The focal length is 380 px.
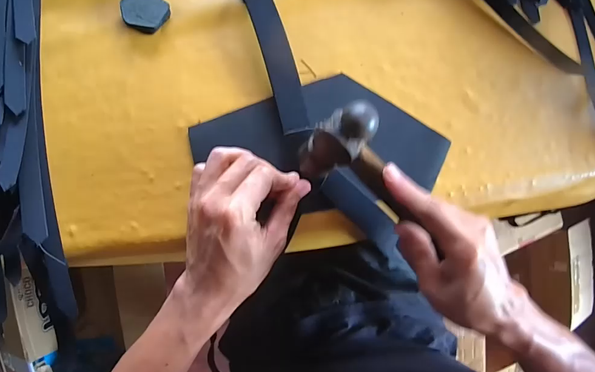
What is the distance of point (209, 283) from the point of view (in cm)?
26.7

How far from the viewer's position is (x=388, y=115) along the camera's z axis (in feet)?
1.05

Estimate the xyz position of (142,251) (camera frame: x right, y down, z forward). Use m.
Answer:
(-0.139, 0.060, 0.314)

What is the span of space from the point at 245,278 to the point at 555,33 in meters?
0.41

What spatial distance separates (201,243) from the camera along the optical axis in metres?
0.26

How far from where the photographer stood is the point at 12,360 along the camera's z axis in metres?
0.99

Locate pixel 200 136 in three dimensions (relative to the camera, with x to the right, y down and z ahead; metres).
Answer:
(-0.083, -0.043, 0.313)

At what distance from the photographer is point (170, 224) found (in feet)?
1.03

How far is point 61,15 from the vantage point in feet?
1.02

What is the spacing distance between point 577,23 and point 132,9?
1.634ft

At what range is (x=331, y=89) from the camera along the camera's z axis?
1.045 feet

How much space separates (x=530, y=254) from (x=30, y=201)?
1.23 metres

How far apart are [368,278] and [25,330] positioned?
0.96 metres

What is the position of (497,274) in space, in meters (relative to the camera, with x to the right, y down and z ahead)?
(0.147, 0.064, 0.241)

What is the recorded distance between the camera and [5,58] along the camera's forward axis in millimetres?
284

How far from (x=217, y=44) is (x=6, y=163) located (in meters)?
0.23

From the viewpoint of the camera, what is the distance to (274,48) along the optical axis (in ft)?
1.01

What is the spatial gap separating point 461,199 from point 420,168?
51 millimetres
